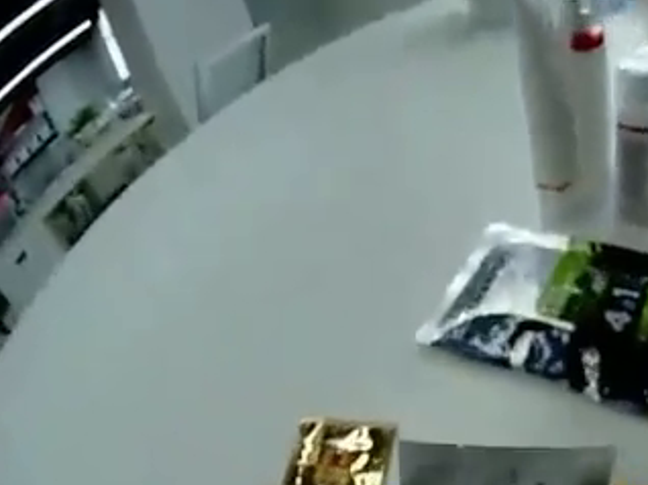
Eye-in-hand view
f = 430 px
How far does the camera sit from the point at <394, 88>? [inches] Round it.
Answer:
The point at <394, 88> sits about 26 in away.
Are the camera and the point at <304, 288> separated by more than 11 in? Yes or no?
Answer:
Yes.
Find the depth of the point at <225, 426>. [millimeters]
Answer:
Depth: 293 mm.
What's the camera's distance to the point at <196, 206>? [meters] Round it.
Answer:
Approximately 0.63 m.
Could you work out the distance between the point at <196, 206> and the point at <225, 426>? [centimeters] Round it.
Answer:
40 cm
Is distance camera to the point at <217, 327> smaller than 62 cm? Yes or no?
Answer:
Yes.
